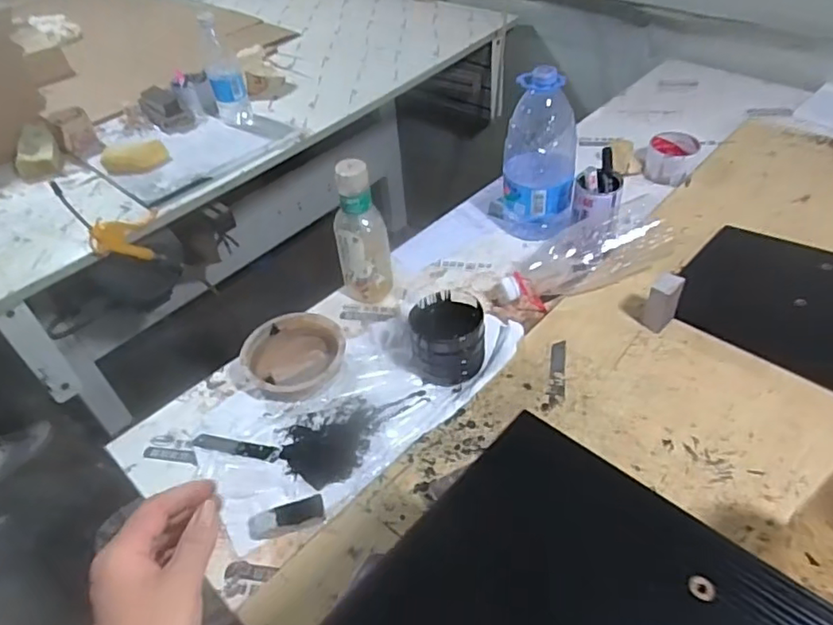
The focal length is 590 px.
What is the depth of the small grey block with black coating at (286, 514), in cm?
59.8
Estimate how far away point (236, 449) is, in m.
0.68
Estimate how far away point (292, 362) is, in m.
0.74
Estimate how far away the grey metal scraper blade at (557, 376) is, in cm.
71.6
